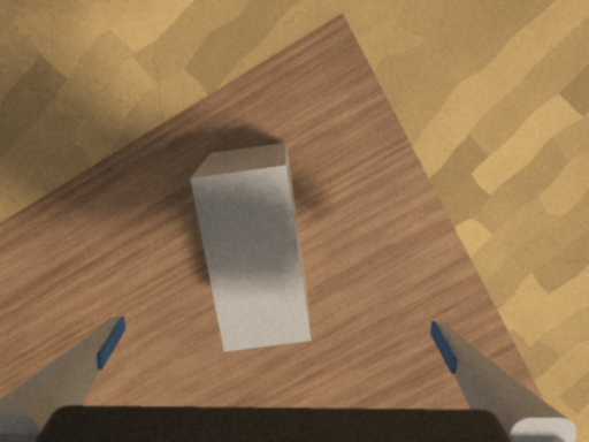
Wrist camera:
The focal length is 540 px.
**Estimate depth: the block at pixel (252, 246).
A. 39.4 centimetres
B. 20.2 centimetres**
B. 20.2 centimetres

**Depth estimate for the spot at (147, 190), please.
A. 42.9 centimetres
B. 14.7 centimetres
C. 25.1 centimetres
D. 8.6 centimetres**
C. 25.1 centimetres

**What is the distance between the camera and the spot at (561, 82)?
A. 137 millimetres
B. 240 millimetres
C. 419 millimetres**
B. 240 millimetres

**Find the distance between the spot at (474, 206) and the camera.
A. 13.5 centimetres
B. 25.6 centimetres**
B. 25.6 centimetres

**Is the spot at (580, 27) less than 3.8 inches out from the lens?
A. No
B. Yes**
A. No

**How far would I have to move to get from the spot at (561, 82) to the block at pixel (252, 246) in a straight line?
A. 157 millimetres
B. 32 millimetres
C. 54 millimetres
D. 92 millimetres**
A. 157 millimetres

